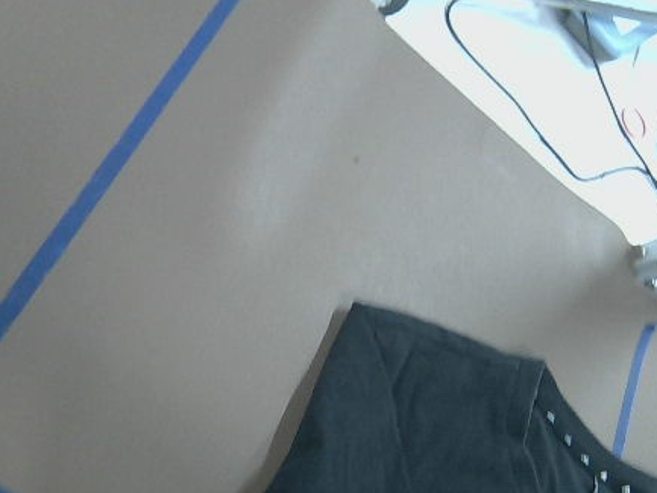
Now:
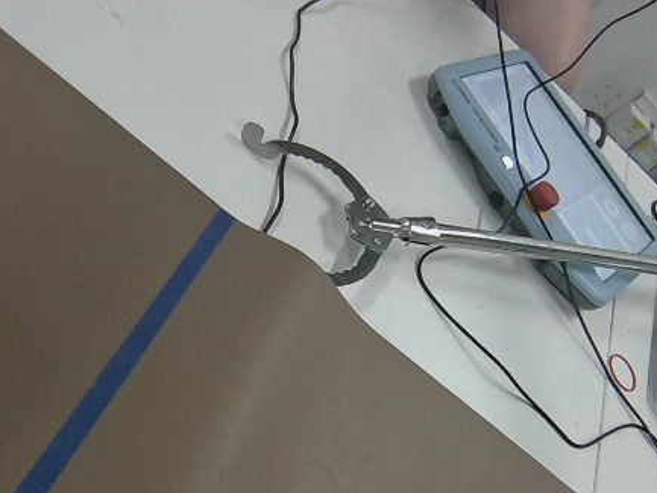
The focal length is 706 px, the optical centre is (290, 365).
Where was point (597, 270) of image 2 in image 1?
[615, 21]
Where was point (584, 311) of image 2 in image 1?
[603, 64]
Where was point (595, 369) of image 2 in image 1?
[606, 115]
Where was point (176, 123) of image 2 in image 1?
out of view
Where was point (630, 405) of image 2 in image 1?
[636, 151]
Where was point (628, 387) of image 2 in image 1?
[638, 135]
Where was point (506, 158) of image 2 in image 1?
out of view
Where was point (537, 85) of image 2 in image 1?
out of view
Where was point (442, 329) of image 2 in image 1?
[465, 69]
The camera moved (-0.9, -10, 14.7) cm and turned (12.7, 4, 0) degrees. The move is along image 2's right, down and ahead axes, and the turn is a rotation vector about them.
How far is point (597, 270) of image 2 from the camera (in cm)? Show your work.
Same point in image 1: (615, 21)
Lens distortion: small
Corrected for the turn = (615, 21) rotated by (-12.7, -4, 0) degrees = (535, 205)
Disparity in y = 205 - 270 = -65 px
Pixels from centre = 205 - 365 = -160 px
Depth = (focal length · move down - pixels from centre · move ahead) / disparity = (706 · (-10) - (-160) · 14.7) / (-65) = (-7060 - (-2352)) / (-65) = -4708 / (-65) = 72.4 cm
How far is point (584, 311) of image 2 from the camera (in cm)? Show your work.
Same point in image 1: (603, 64)
Lens distortion: small
Corrected for the turn = (603, 64) rotated by (-12.7, -4, 0) degrees = (528, 241)
Disparity in y = 241 - 311 = -70 px
Pixels from centre = 241 - 365 = -124 px
Depth = (focal length · move down - pixels from centre · move ahead) / disparity = (706 · (-10) - (-124) · 14.7) / (-70) = (-7060 - (-1822.8)) / (-70) = -5237.2 / (-70) = 74.8 cm
